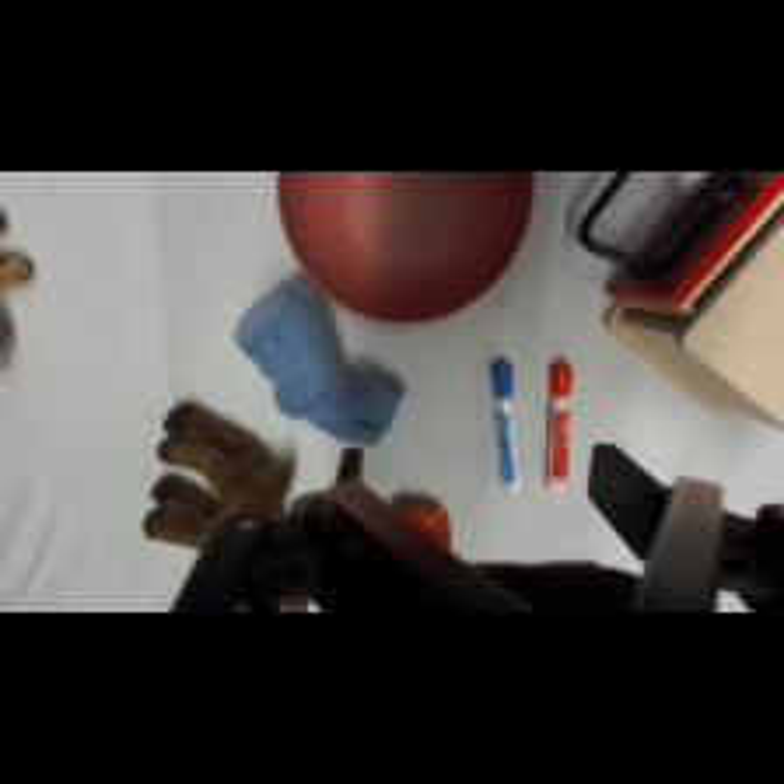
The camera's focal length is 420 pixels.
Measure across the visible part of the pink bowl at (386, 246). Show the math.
Physical span ≈ 15.9 cm
Edges: (295, 246), (516, 246)
Span in pixels = 516 − 295 = 221 px
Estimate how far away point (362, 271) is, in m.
0.346
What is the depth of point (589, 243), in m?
0.309
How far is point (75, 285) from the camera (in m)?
0.361
